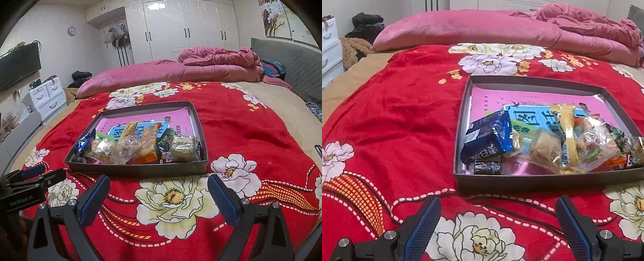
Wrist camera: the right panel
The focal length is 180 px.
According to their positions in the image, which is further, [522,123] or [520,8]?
[520,8]

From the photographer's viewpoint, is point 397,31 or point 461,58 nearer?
point 461,58

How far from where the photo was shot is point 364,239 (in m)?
0.137

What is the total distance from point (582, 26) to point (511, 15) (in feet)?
1.247

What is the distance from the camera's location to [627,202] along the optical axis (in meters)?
0.166

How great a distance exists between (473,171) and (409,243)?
5.19 inches

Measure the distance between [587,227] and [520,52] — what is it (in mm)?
539

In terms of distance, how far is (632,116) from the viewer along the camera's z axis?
294 millimetres

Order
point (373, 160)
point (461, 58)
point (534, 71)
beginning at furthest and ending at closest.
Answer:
1. point (461, 58)
2. point (534, 71)
3. point (373, 160)

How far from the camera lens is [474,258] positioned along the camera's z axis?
13.4 cm

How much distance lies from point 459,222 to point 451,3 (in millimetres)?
2765

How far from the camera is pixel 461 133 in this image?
0.235 metres

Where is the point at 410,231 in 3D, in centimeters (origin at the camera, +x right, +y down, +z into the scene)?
(-3.7, 4.8, 7.2)

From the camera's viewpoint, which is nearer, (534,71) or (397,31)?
(534,71)

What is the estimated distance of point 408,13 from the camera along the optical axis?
2560mm

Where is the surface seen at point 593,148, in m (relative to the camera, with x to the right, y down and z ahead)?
(0.130, 0.019, 0.182)

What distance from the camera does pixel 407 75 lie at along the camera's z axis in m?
0.406

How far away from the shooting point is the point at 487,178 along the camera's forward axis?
0.570ft

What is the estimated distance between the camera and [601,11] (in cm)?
189.6

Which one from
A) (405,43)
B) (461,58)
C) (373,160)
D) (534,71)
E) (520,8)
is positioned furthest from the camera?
(520,8)

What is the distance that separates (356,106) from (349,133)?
0.079 meters

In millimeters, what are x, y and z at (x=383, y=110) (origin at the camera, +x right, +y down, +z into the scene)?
(-185, -40, 298)

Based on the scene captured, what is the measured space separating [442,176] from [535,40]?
2.053 ft
